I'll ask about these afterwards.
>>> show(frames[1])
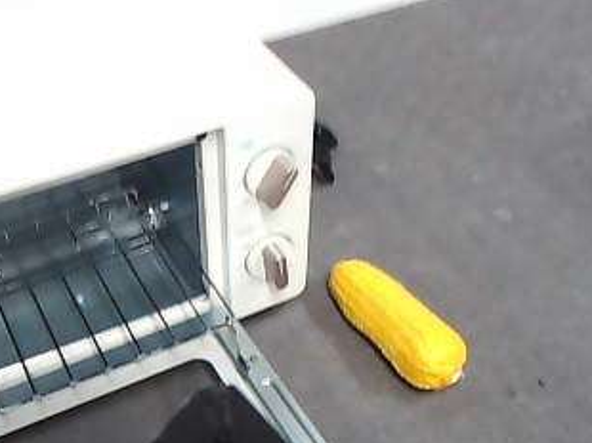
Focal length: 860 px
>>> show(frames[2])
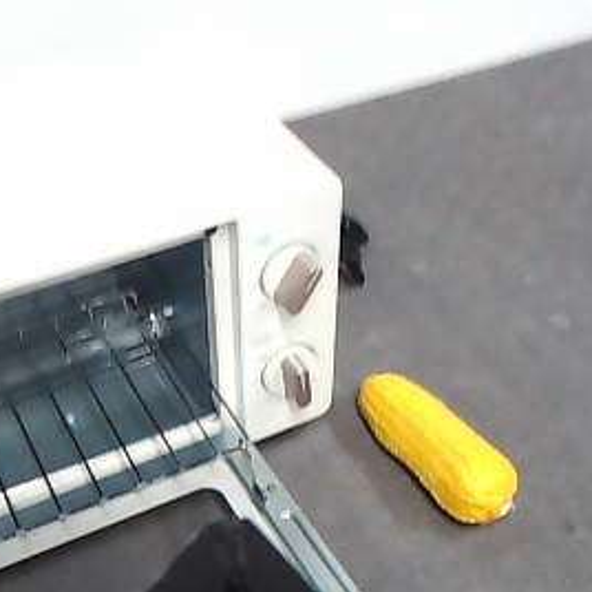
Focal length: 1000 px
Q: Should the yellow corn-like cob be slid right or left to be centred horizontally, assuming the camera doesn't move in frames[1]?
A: left
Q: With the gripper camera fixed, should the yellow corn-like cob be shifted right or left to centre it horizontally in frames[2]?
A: left
